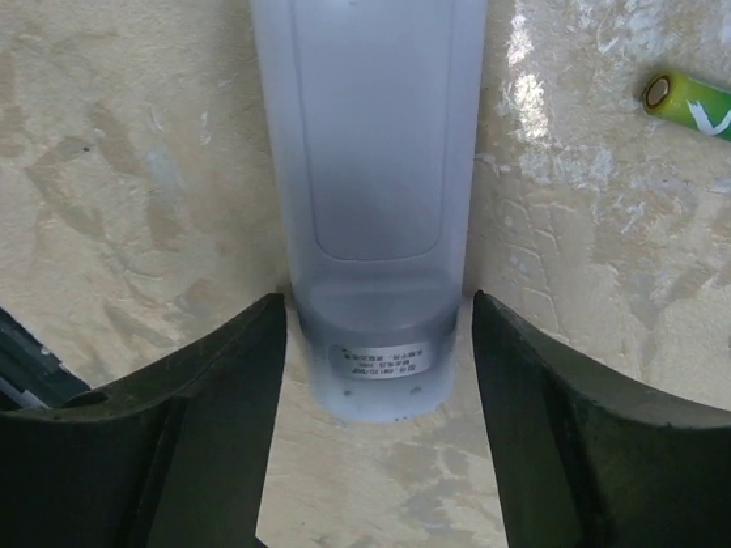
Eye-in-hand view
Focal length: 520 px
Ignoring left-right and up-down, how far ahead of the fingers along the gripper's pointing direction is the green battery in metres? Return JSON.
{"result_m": 0.012}
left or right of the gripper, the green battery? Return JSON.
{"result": "right"}
